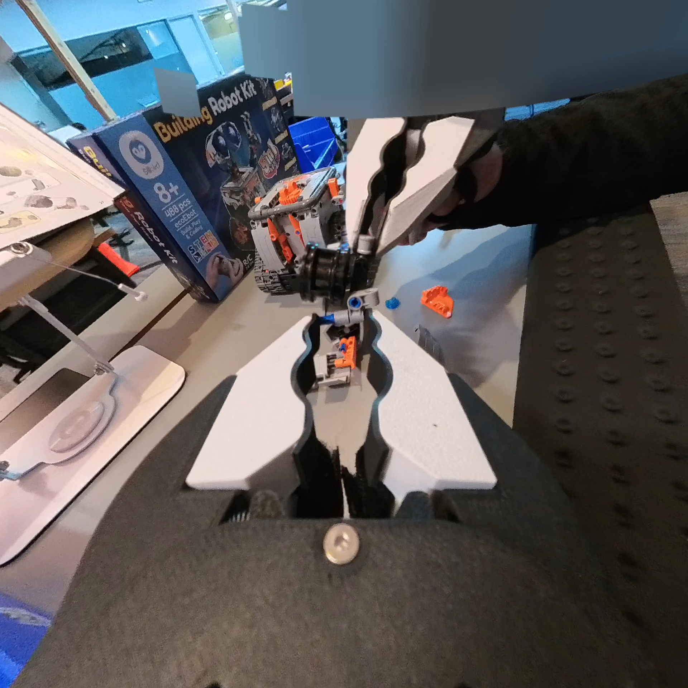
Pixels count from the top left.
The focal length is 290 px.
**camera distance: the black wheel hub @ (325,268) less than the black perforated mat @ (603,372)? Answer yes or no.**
yes

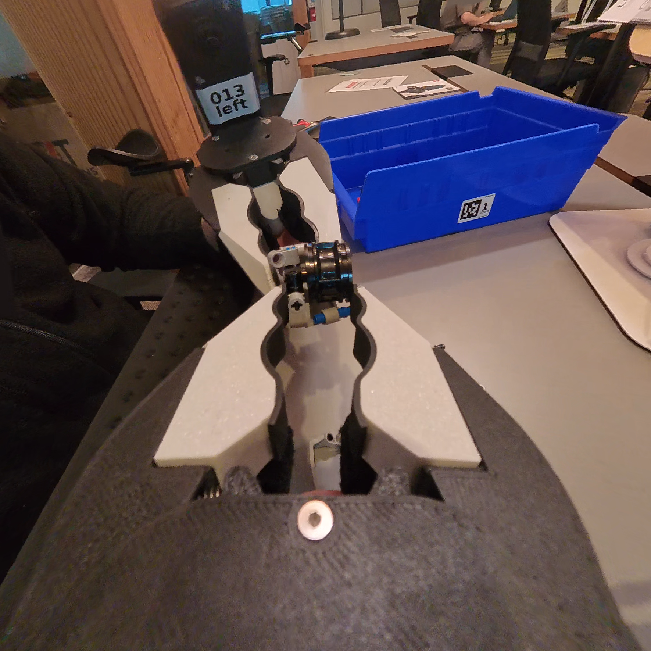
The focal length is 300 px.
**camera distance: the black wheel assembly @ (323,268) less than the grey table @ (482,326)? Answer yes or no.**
yes

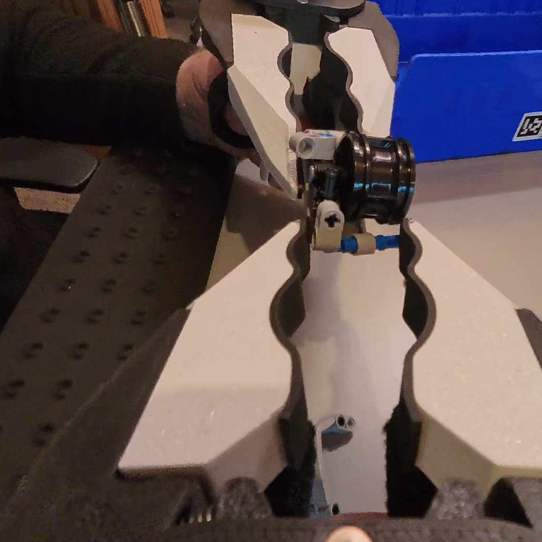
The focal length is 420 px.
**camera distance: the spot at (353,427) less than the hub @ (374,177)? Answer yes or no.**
no

